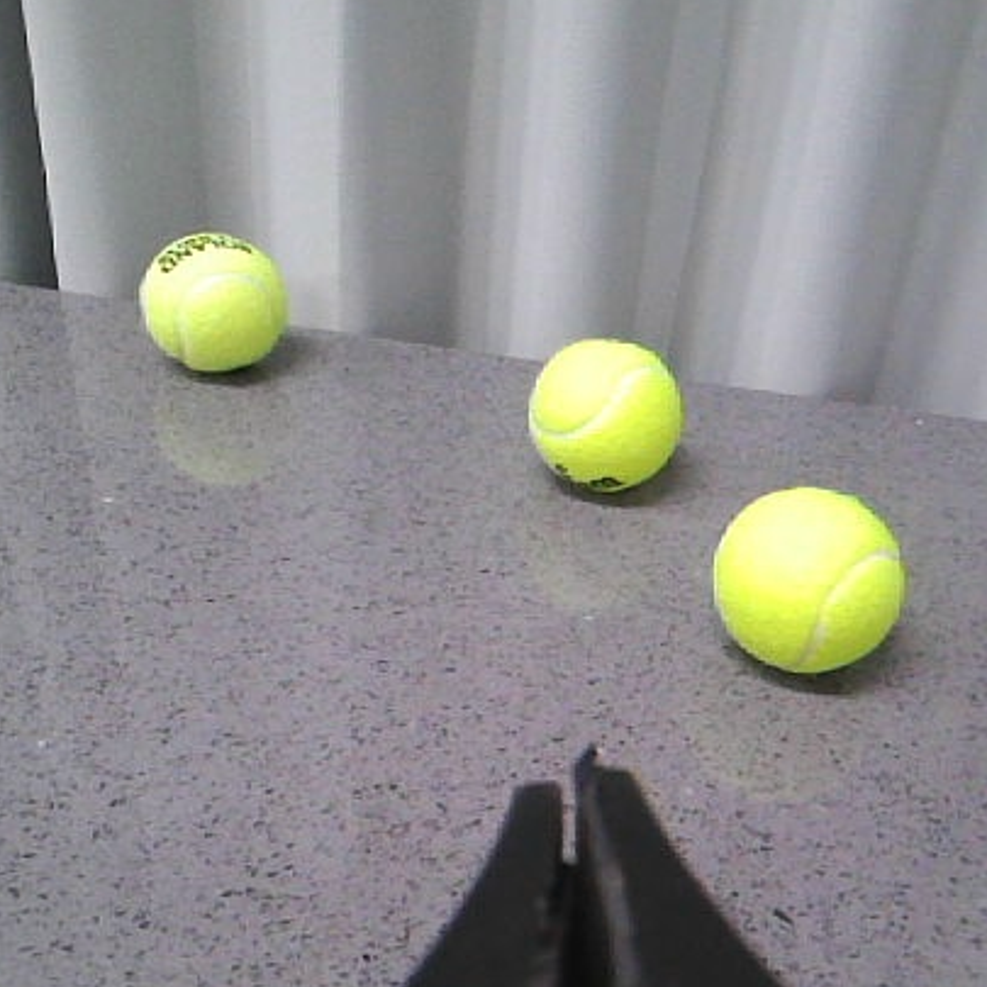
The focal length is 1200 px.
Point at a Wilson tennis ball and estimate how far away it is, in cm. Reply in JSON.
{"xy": [603, 400], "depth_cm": 50.4}
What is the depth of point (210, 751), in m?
0.377
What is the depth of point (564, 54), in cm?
57.8
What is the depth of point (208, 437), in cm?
54.8
